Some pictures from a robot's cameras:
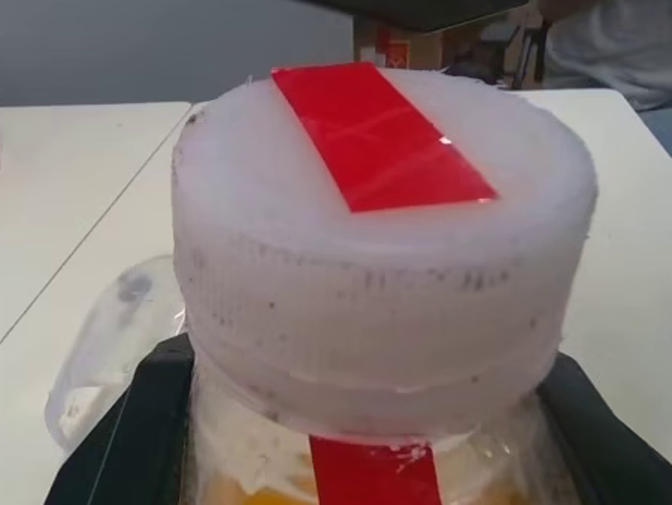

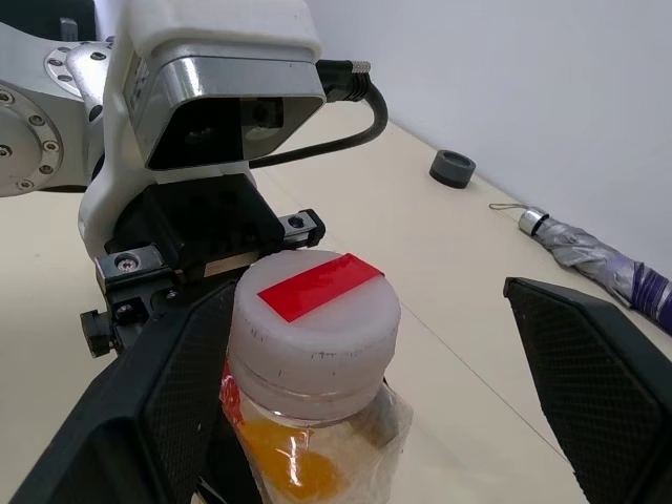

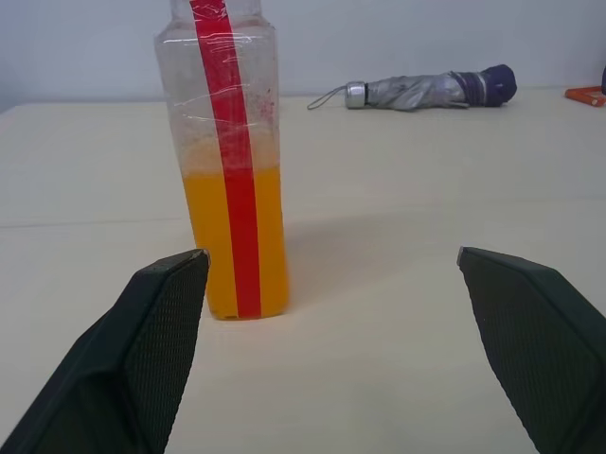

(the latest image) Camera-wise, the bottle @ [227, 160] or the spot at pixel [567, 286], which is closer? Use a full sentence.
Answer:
Of the spot at pixel [567, 286] and the bottle @ [227, 160], the one nearer the lens is the spot at pixel [567, 286].
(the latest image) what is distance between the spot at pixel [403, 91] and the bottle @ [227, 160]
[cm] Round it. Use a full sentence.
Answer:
The segment joining the spot at pixel [403, 91] and the bottle @ [227, 160] has a length of 43 centimetres.
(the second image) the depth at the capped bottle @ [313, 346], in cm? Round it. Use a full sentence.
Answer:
The camera is separated from the capped bottle @ [313, 346] by 9 centimetres.
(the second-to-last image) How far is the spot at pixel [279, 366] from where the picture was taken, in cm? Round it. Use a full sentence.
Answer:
From the lens, the spot at pixel [279, 366] is about 9 centimetres away.
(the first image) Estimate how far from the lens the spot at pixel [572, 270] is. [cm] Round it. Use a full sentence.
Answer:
The scene depth at the spot at pixel [572, 270] is 6 centimetres.
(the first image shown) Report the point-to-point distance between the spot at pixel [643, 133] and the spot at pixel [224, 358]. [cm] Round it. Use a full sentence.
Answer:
Going straight from the spot at pixel [643, 133] to the spot at pixel [224, 358] covers 52 centimetres.
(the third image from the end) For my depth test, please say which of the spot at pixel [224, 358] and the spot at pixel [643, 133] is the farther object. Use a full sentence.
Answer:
Looking at the spot at pixel [224, 358] and the spot at pixel [643, 133], the one further back is the spot at pixel [643, 133].
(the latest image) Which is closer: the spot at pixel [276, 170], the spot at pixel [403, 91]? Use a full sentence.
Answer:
Out of the spot at pixel [276, 170] and the spot at pixel [403, 91], closest to the camera is the spot at pixel [276, 170].
